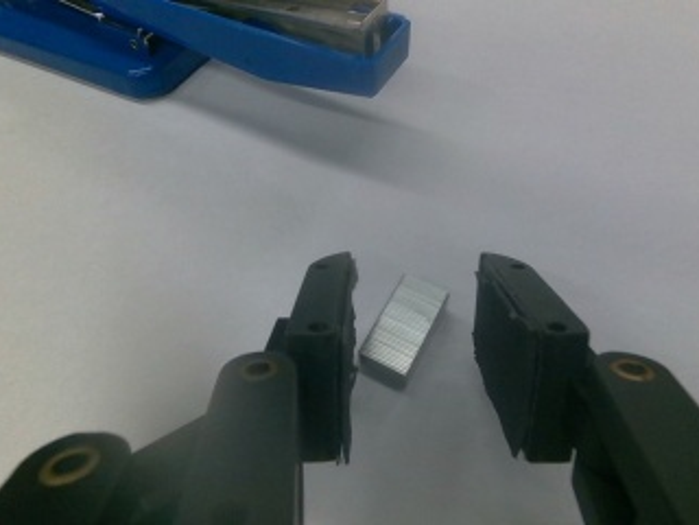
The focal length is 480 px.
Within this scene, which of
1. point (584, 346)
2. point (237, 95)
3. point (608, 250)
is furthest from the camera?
point (237, 95)

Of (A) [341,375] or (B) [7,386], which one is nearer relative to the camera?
(A) [341,375]

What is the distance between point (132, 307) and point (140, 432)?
34 mm

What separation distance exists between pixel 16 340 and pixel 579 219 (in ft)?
0.510

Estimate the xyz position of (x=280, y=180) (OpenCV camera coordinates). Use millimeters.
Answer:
(-21, -25, 148)

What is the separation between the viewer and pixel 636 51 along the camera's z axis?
172mm

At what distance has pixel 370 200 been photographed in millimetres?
142

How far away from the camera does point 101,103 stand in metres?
0.173

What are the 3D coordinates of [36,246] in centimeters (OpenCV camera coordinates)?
(-9.0, -0.5, 14.1)

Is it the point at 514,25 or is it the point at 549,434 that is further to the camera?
the point at 514,25

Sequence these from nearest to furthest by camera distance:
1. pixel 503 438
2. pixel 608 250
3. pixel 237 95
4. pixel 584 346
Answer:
pixel 584 346 → pixel 503 438 → pixel 608 250 → pixel 237 95

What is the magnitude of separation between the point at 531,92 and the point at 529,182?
4.2 cm

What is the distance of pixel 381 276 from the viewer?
0.421 feet

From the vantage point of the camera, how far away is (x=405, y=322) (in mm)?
116

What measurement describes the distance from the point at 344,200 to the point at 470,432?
2.90 inches

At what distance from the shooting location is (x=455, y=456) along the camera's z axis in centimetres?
10.3

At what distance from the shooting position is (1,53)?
19.2 centimetres

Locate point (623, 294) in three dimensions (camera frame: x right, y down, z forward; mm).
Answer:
(72, 8, 121)

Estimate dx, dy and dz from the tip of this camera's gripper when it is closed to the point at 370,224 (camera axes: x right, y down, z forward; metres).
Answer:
(-0.008, -0.017, 0.026)

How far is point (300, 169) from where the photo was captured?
5.92 inches

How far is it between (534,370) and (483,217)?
7.5 cm

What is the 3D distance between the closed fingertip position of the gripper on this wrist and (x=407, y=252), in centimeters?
2.2

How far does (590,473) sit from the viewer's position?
2.41 inches

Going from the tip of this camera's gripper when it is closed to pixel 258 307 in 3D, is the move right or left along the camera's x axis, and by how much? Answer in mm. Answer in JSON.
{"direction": "left", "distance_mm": 38}

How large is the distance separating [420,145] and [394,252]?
42 mm

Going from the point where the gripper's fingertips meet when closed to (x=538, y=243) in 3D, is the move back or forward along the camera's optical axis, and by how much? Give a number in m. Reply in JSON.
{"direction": "forward", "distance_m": 0.019}

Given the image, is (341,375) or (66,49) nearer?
(341,375)
